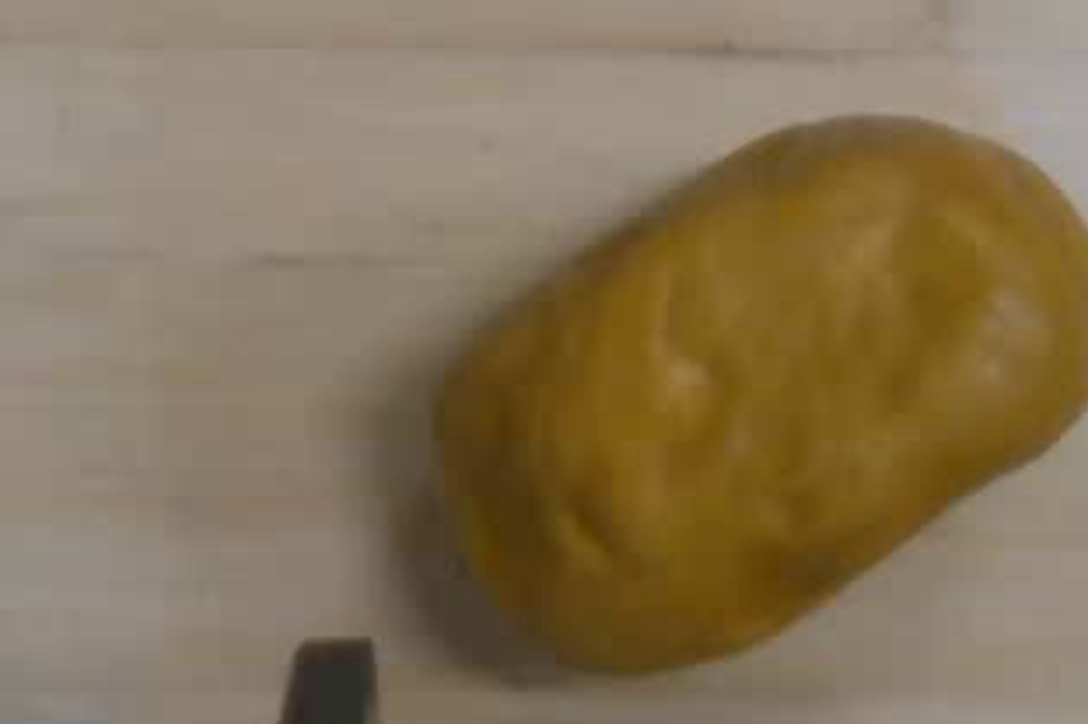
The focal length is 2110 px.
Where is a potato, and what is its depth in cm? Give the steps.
Position in the image: (778, 382)
Opposite edges: (474, 583), (1053, 183)
Size in pixels = sqrt((1053 - 474)^2 + (583 - 183)^2) = 704 px
Physical size ≈ 9.0 cm
Depth = focal length * physical size / size in pixels = 2110 * 9.0 / 704 = 27.0 cm
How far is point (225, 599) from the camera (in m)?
0.30
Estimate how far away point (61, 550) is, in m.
0.30
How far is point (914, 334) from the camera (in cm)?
26.0
